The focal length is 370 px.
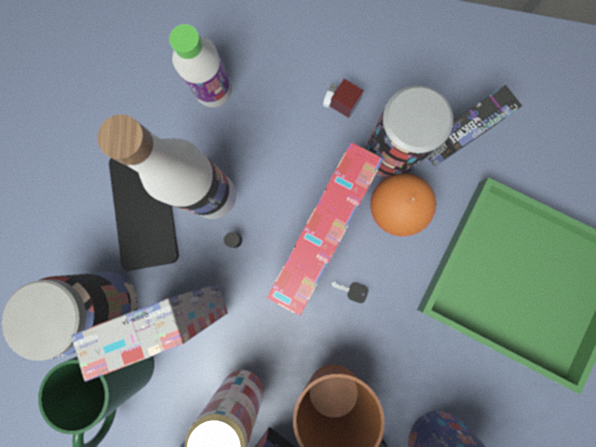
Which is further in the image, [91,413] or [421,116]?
[91,413]

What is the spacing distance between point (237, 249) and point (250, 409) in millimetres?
184

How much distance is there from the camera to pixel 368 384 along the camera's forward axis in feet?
1.448

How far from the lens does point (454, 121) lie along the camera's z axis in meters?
0.393

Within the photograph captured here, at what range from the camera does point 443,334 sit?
0.444 metres

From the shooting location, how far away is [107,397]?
0.348 metres

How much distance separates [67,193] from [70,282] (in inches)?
6.59

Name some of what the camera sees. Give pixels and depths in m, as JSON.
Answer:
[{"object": "bottle", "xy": [169, 168], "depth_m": 0.288}, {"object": "box", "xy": [147, 331], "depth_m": 0.295}, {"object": "can", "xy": [228, 413], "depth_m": 0.324}, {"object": "cup", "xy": [337, 411], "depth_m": 0.436}]

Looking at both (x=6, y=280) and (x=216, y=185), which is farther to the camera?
(x=6, y=280)

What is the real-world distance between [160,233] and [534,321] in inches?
18.42

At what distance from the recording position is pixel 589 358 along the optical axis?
412 millimetres

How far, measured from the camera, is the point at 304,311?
45.2cm

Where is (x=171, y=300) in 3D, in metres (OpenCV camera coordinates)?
(-0.105, 0.064, 0.303)

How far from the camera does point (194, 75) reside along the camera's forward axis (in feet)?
1.312

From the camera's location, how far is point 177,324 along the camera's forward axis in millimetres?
296

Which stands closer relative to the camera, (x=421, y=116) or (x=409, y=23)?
(x=421, y=116)

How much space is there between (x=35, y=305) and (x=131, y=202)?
0.533 feet

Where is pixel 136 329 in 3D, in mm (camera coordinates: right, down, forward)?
(-130, 85, 295)
